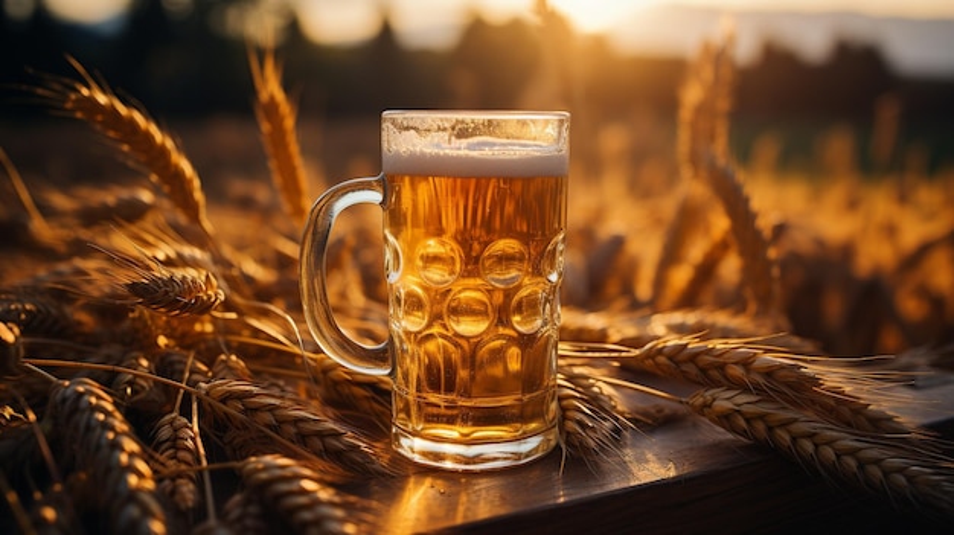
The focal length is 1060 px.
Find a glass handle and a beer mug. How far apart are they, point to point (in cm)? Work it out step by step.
Glass handle: pixel (320, 284), depth ≈ 48.8 cm
Beer mug: pixel (459, 282), depth ≈ 45.3 cm
Offset in the image plane ≈ 6.5 cm
Depth offset = 48.8 − 45.3 = 3.5 cm
Total distance = √(offset in the image plane² + depth offset²) = √(6.5² + 3.5²) = 7.4 cm
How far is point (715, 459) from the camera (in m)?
0.482
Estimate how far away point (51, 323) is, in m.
0.520
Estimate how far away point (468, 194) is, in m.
0.444
